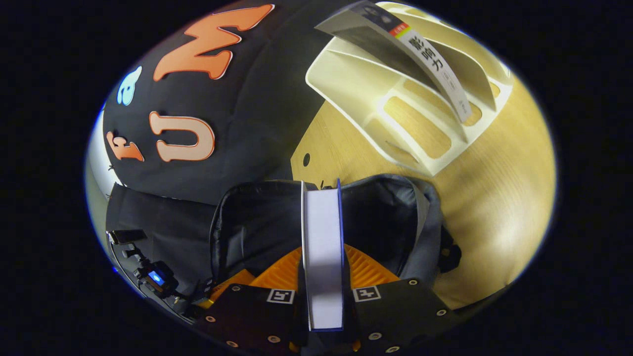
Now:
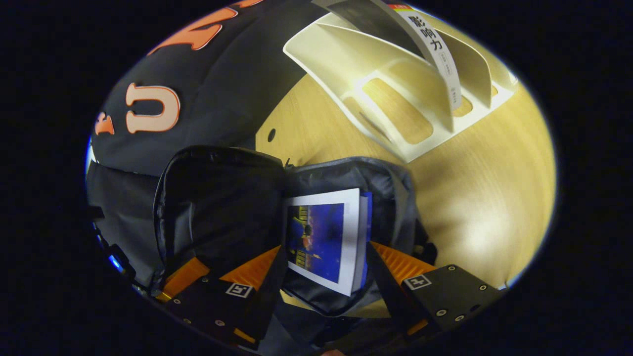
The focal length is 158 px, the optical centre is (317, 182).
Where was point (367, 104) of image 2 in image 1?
[390, 124]
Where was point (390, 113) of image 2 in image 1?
[412, 131]
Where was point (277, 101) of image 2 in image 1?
[306, 125]
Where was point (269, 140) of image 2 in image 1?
[304, 165]
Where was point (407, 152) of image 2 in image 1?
[431, 166]
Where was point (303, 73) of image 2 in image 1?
[325, 100]
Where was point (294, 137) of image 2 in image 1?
[328, 160]
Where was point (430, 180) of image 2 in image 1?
[453, 190]
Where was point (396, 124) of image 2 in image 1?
[419, 141]
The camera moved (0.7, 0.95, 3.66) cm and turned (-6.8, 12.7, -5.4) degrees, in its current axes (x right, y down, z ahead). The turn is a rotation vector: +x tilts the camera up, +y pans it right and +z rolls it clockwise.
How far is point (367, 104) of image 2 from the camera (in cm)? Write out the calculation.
In image 1: (390, 124)
Lens distortion: too large to triangulate
Depth ≈ 24.4 cm
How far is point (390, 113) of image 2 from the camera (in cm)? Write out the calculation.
In image 1: (412, 131)
Lens distortion: too large to triangulate
Depth ≈ 21.4 cm
